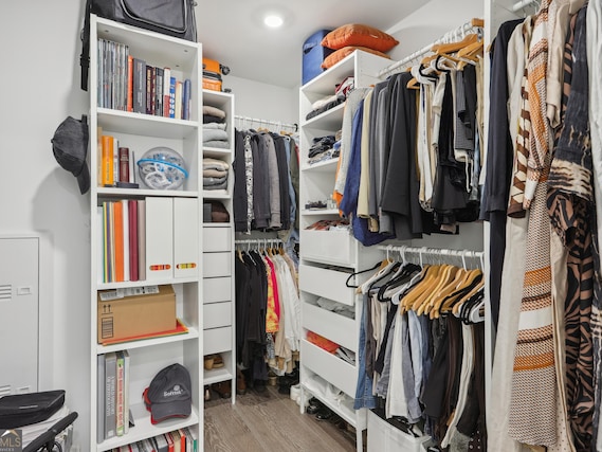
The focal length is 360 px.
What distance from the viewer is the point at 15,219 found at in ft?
5.10

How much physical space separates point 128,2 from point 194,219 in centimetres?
95

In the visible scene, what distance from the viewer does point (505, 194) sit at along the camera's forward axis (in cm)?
104

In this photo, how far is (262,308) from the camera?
2535mm

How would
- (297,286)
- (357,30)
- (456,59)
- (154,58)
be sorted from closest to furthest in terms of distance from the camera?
(456,59) < (154,58) < (357,30) < (297,286)

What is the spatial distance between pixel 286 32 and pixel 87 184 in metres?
1.69

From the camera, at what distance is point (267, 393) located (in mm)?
2678

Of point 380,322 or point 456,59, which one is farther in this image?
point 380,322

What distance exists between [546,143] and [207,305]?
2.10 metres

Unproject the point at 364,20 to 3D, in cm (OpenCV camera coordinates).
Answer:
(41, -134, 233)

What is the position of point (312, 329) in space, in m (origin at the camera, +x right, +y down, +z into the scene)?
(0.07, 0.66, 2.27)

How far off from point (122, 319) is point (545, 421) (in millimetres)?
1508

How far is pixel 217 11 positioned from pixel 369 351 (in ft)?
7.20

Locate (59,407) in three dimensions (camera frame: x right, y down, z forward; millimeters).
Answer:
(-1005, 754, 1458)

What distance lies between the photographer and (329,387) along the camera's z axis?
2239 millimetres

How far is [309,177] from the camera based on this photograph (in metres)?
2.41

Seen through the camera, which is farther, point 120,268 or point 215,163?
point 215,163

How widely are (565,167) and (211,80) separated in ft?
7.54

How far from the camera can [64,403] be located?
1531mm

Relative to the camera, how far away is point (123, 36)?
1511 millimetres

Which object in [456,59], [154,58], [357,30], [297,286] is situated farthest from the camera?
[297,286]

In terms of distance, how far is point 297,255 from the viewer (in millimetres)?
2902
